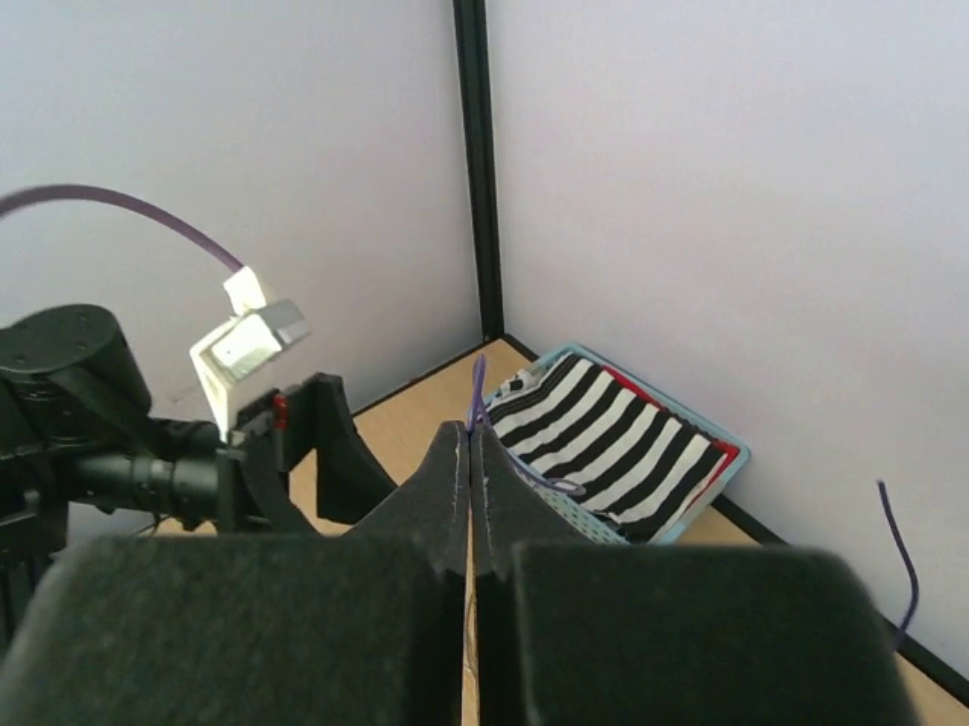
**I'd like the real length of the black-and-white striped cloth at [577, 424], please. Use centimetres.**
27.7 centimetres

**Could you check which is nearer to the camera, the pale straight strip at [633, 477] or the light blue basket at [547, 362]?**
the pale straight strip

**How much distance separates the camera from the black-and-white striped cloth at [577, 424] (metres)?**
0.785 metres

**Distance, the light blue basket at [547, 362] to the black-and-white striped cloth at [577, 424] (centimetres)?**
10.8 centimetres

